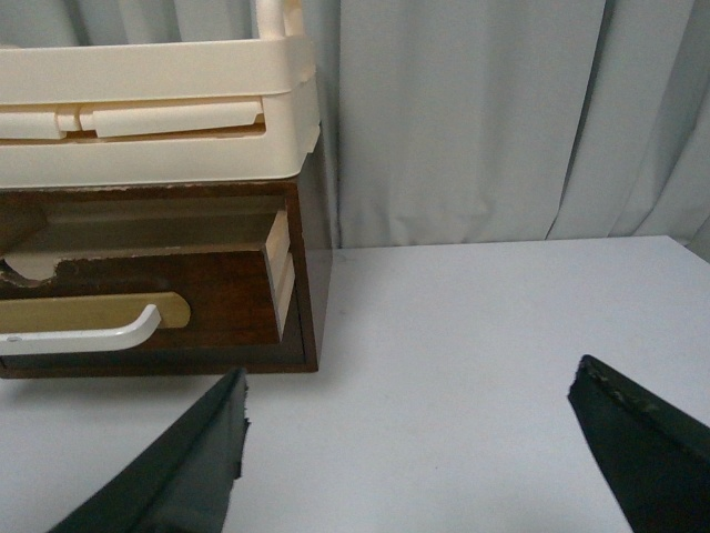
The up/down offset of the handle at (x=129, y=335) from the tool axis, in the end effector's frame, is 10.9 cm down.
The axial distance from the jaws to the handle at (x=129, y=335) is 14.9 cm.
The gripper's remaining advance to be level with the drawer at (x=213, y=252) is 18.5 cm.
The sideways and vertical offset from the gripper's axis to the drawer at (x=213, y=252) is 10.3 cm left and 6.7 cm down.
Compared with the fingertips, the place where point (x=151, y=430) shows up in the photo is lower.
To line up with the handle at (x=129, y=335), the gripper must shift left.
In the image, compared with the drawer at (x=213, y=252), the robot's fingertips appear lower.
